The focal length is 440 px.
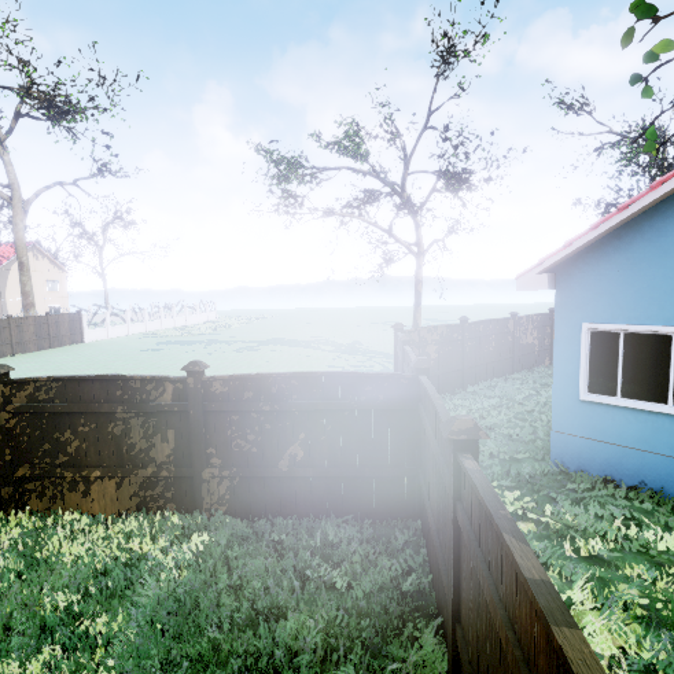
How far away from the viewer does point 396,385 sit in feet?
21.0

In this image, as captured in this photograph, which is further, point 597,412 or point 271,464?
point 597,412

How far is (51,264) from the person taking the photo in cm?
5318

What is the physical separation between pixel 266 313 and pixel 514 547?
7728 centimetres

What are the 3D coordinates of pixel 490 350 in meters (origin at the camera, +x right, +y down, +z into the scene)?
(5.66, 0.53, 16.00)

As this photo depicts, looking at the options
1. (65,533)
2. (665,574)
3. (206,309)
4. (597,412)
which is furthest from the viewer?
(206,309)

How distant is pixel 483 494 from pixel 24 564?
21.0 ft

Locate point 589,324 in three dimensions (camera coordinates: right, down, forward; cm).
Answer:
(449, -21, 769)

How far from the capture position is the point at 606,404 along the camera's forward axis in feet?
25.0

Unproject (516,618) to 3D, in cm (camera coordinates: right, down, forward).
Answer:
(83, 131, 200)

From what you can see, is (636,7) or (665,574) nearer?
(636,7)

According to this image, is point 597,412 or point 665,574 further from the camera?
point 597,412

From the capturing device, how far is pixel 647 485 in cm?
723

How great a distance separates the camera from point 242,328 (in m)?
47.1

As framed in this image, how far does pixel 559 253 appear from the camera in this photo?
773 cm

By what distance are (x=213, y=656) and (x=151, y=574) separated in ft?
6.03

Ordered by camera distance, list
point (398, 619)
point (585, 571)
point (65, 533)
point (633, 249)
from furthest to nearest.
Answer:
point (633, 249)
point (65, 533)
point (585, 571)
point (398, 619)

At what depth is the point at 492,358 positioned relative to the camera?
1607 centimetres

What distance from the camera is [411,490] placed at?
21.5ft

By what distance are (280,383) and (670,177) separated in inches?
258

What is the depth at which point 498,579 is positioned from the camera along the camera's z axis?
229 cm

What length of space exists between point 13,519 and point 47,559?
1339mm

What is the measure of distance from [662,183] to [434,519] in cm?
629
